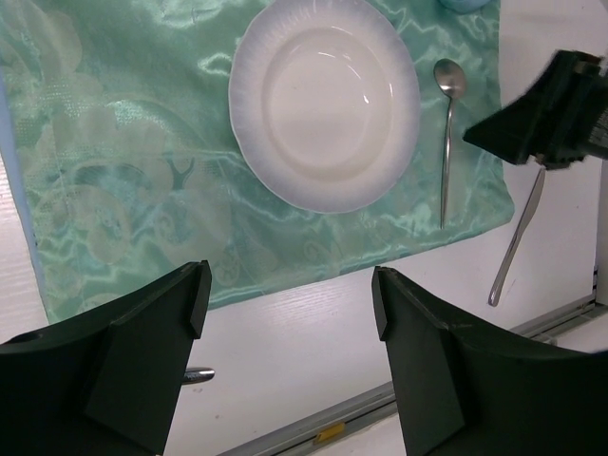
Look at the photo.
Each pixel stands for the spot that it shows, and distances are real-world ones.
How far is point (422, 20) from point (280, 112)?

approximately 21.1 centimeters

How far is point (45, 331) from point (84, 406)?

approximately 2.1 centimeters

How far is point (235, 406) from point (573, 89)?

approximately 44.5 centimeters

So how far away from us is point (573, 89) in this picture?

approximately 31.8 centimeters

